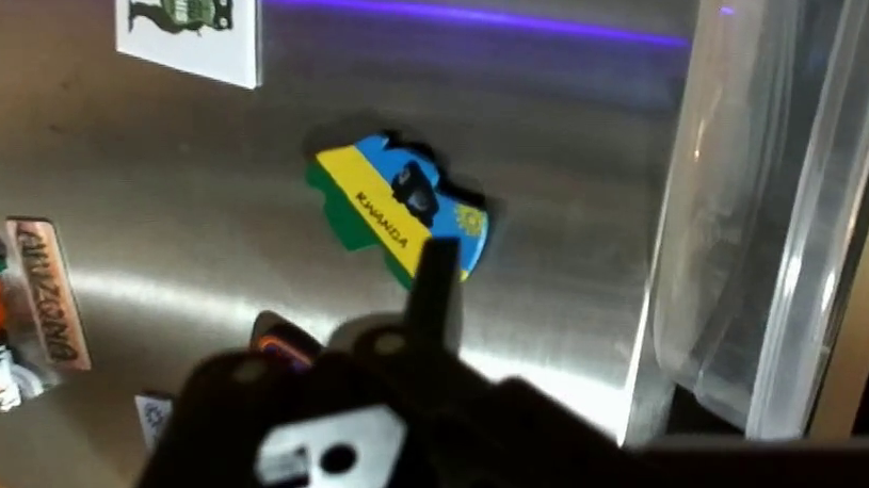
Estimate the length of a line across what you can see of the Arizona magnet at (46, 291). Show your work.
True span ≈ 8.8 cm
Opposite edges: (26, 216), (68, 371)
Apparent span = √((68 − 26)² + (371 − 216)²) = 161 px
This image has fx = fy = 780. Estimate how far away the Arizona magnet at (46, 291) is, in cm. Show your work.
Distance = focal length × true span ÷ apparent span = 780 × 8.8 ÷ 161 = 42.6 cm
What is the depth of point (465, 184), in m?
0.266
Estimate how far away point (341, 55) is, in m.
0.273
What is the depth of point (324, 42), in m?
0.275
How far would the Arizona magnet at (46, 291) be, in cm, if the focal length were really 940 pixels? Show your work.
Distance = focal length × true span ÷ apparent span = 940 × 8.8 ÷ 161 = 51.4 cm
